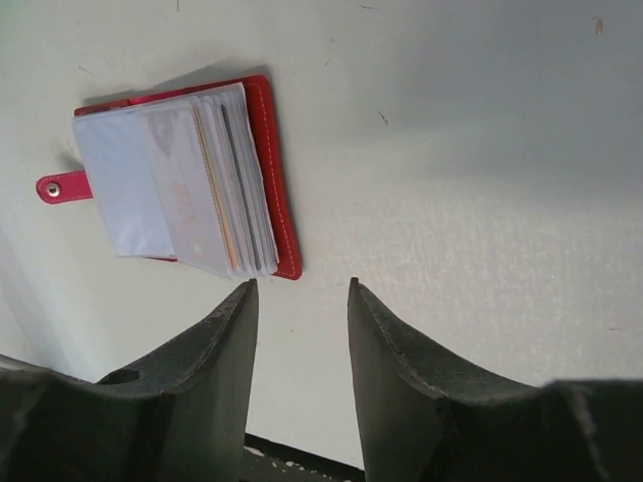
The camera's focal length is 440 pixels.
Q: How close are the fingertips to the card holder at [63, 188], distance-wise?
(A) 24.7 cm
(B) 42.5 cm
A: (A)
